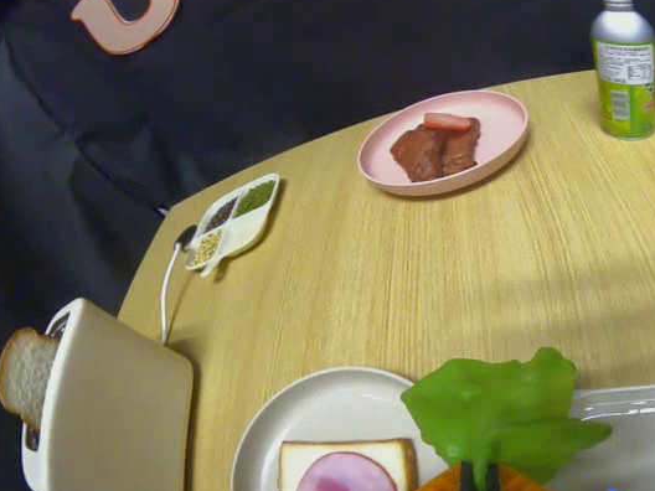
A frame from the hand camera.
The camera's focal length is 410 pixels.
Q: I want the depth gap: how far behind the spot at (520,239) is the spot at (186,329)? A rough figure will do.
A: ~18 centimeters
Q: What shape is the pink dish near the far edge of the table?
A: It is round, like a shallow plate with a raised rim.
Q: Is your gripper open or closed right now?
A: Closed, gripping a green leafy item.
Q: Say which is nearer to the lens: the round white plate at (321,414) or the spot at (156,417).
A: The round white plate at (321,414)
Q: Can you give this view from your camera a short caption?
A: A robot gripper holds a lettuce-like leaf near a plate of bread and pink sliced meat, with a toaster and other food on a wooden table.
